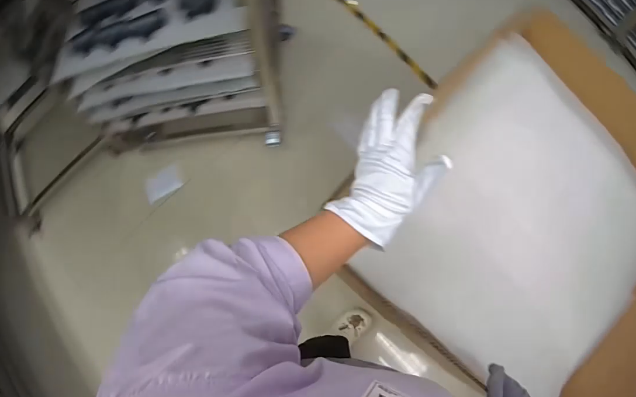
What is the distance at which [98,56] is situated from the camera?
0.771 m

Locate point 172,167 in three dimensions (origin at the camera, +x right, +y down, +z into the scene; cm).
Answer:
(-59.5, -13.1, 136.8)

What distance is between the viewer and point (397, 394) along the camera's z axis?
23.1cm

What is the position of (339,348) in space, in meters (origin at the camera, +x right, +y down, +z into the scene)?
(0.056, 0.458, 1.030)

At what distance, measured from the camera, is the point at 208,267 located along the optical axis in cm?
30.5

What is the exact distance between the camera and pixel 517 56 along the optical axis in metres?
0.633

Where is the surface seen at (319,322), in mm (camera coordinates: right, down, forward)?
(-4, 421, 1175)

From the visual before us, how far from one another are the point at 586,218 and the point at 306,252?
562 millimetres

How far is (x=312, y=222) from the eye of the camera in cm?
38.5

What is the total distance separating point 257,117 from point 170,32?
0.500 metres

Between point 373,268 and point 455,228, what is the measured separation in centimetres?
15.4

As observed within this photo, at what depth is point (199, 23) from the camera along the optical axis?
2.626ft

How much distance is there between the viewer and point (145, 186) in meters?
1.407

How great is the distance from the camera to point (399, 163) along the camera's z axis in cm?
37.3

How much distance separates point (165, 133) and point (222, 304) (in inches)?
46.16

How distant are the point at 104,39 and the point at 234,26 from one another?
1.183 ft

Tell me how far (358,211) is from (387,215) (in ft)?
0.098

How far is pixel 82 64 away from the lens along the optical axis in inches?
30.75
